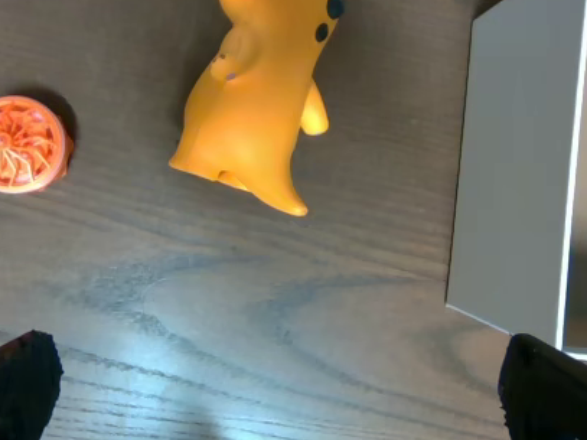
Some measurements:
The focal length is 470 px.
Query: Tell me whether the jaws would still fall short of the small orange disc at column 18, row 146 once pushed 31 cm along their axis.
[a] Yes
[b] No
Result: [b]
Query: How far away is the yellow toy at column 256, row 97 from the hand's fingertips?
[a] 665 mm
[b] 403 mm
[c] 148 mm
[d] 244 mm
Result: [c]
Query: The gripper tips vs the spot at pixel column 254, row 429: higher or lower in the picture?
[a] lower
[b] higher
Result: [b]
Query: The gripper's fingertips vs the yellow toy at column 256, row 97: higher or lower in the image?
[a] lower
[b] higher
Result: [a]
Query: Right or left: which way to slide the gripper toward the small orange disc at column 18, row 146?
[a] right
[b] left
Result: [b]
